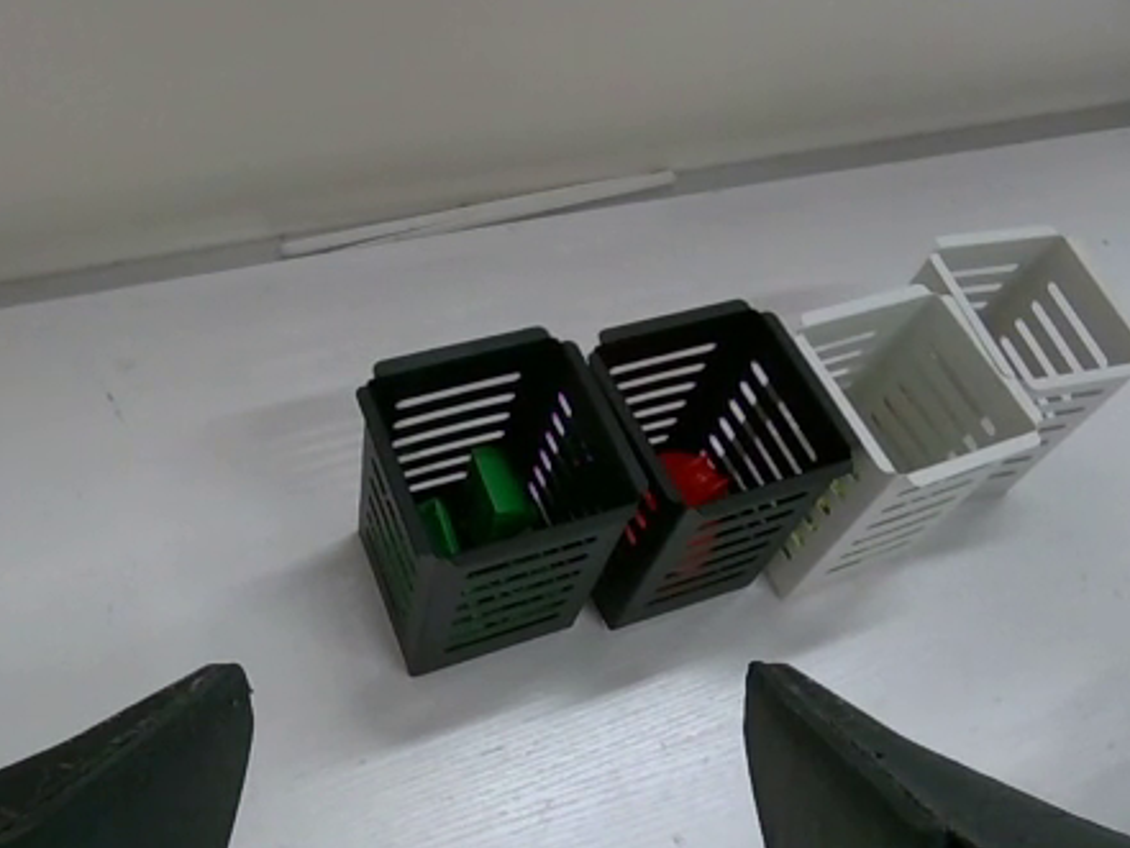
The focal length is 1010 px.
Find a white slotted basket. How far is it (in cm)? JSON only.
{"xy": [1026, 290], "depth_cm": 48.2}
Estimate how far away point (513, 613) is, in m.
0.391
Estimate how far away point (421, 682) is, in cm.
41.5
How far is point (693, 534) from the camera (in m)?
0.370
